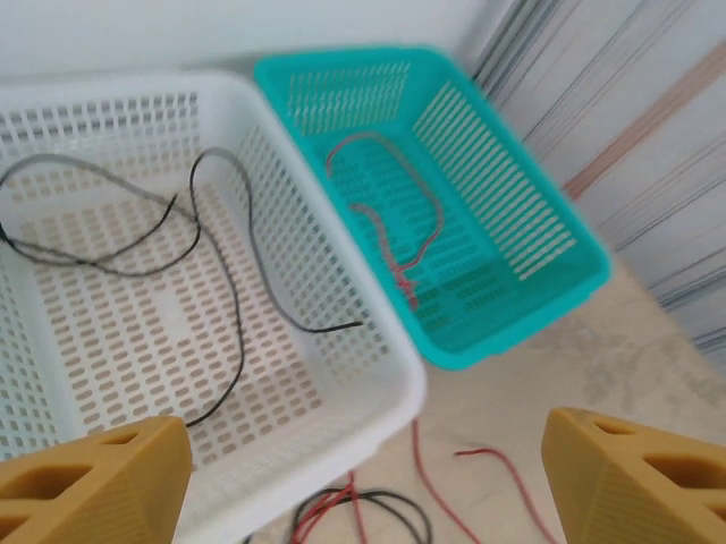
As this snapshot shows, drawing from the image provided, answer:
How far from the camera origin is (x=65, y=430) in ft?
1.017

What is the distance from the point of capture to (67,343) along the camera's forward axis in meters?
0.343

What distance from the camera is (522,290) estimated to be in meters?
0.513

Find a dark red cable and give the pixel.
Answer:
(383, 241)

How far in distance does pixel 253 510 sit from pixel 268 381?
0.468ft

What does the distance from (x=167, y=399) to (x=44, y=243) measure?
0.173 meters

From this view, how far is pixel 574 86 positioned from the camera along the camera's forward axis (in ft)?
2.185

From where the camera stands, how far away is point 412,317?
0.341 meters

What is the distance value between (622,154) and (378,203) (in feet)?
1.296

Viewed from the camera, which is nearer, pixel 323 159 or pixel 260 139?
pixel 260 139

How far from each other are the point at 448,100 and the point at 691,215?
37.7cm

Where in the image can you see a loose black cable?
[236, 302]

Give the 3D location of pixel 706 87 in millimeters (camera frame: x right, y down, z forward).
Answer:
(433, -226, 545)

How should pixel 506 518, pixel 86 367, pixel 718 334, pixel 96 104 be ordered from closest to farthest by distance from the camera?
pixel 86 367 < pixel 96 104 < pixel 506 518 < pixel 718 334

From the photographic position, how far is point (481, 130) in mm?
526

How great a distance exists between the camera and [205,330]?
0.383 metres

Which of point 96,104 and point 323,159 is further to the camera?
point 323,159

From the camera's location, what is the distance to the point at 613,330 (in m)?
0.557

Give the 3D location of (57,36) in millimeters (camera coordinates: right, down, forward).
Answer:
(-287, -222, 417)
